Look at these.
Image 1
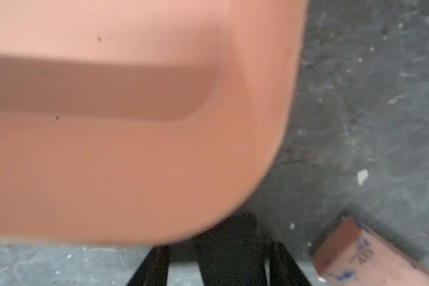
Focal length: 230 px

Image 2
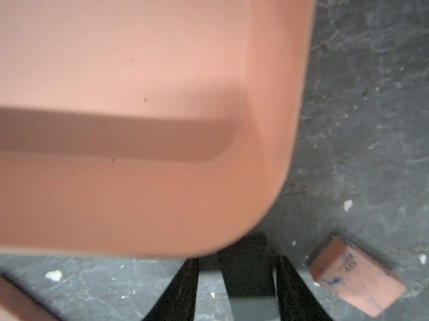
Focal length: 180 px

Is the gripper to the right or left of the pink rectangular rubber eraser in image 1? left
